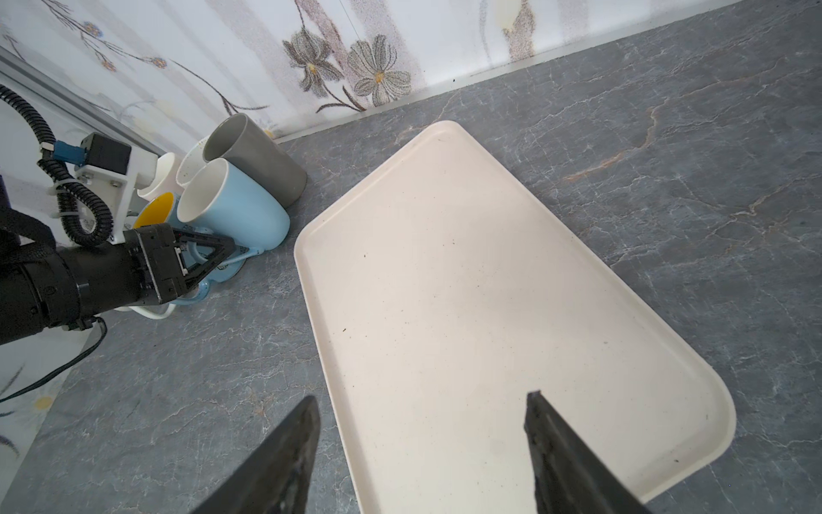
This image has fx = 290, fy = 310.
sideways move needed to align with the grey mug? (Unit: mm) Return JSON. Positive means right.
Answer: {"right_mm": -219}
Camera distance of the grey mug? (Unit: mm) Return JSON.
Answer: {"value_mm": 404}
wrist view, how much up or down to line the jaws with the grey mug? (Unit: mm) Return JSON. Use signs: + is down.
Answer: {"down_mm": -6}
